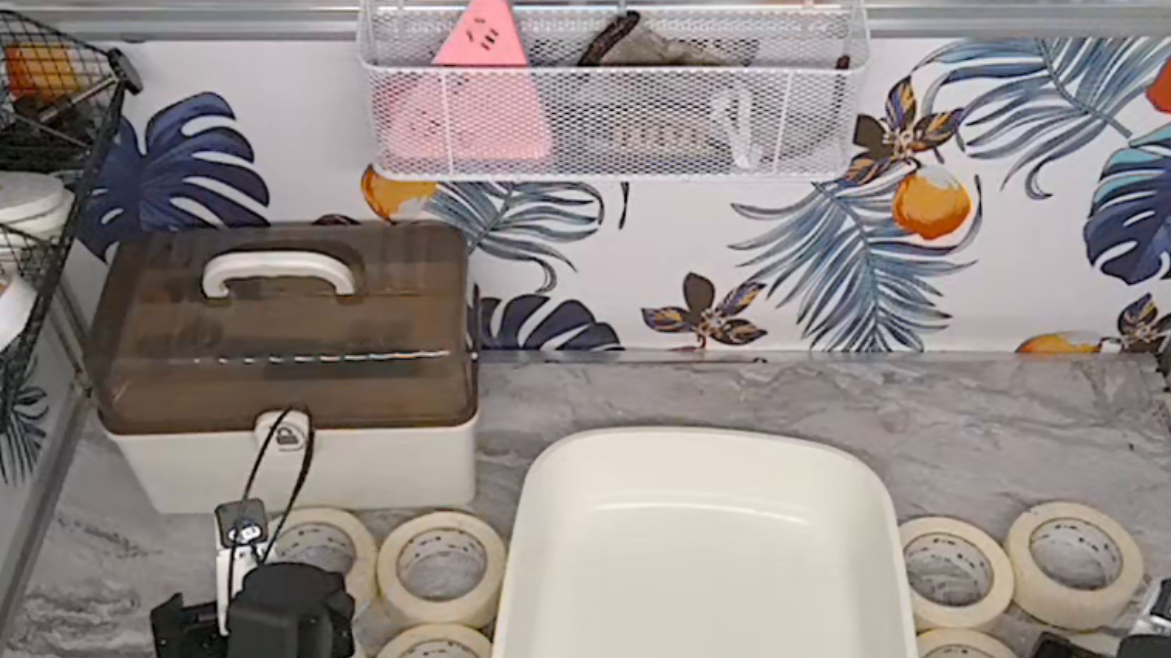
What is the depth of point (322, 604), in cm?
71.6
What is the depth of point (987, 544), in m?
1.044
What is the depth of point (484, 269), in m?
1.177
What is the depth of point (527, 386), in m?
1.215
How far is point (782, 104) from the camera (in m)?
0.886
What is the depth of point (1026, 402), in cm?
119.5
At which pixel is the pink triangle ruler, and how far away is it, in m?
(478, 108), 0.886 m
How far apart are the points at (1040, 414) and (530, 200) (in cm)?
56.8
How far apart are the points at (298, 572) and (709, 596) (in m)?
0.417
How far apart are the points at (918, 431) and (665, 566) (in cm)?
31.8
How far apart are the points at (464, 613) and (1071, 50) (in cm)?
71.4
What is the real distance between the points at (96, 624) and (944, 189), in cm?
88.5
